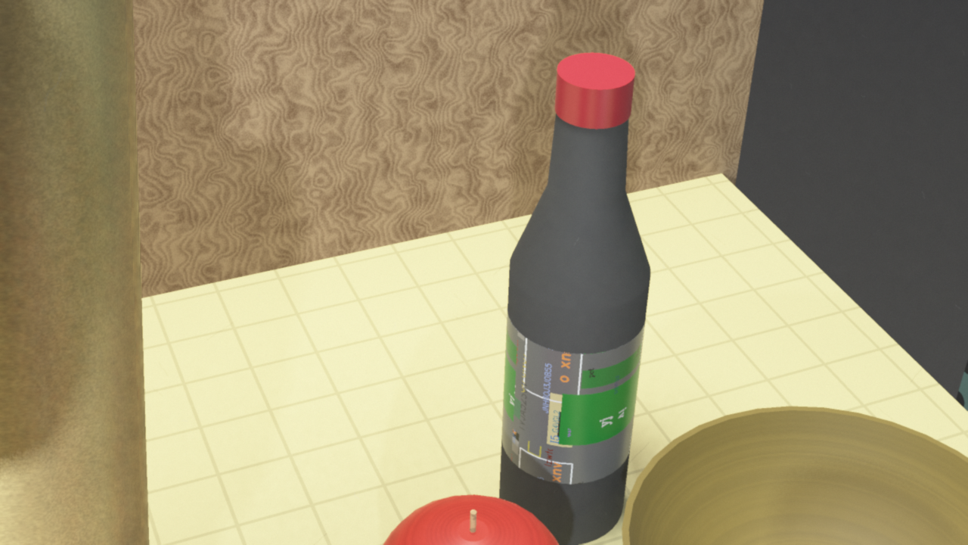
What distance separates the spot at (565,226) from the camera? 22.1 inches.
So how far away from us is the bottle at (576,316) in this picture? 22.4 inches.
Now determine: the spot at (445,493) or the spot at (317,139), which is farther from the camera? The spot at (317,139).
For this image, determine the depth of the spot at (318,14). 29.0 inches.
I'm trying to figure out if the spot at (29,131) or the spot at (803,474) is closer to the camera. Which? The spot at (29,131).
